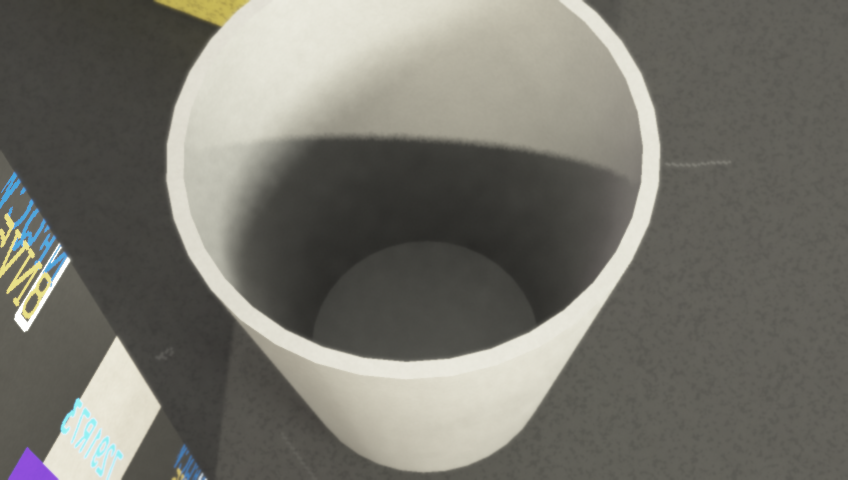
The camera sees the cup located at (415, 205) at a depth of 0.334 m.
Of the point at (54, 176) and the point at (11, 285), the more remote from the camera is the point at (54, 176).
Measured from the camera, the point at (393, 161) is 0.318 m away.
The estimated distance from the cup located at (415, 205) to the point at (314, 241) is 0.027 m.
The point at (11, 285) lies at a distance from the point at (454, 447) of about 0.129 m.
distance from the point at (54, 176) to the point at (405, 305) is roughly 0.100 m
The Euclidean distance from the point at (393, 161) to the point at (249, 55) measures 0.062 m.
